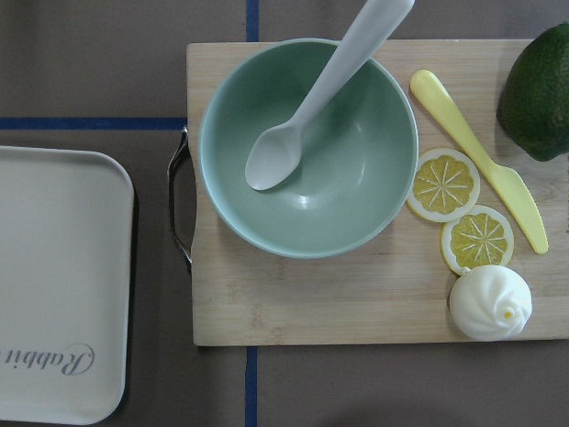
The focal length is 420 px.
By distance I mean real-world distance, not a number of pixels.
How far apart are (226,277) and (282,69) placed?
16.3cm

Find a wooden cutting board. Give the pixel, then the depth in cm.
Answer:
(358, 306), 33.8 cm

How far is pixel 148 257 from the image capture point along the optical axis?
35.0 cm

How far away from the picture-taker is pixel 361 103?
286 millimetres

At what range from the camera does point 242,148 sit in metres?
0.301

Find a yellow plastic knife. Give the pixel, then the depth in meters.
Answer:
(482, 169), 0.332 meters

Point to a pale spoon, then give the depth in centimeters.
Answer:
[331,76], 25.8 centimeters

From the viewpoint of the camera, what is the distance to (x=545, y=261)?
1.107 feet

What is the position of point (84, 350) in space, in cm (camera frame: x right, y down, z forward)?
(-16.6, 11.4, 35.3)

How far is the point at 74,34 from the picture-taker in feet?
1.121

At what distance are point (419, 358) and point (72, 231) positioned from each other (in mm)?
305

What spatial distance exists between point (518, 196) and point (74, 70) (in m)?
0.369

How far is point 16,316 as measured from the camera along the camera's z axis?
352mm

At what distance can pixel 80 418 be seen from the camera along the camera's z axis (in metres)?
0.351

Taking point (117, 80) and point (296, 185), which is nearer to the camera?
point (296, 185)

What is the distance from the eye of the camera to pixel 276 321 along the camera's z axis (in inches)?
13.32

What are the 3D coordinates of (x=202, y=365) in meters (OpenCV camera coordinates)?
(-0.068, 0.127, 0.354)

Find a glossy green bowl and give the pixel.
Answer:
(358, 179)

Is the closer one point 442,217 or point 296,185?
point 296,185

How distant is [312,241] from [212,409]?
0.595 feet
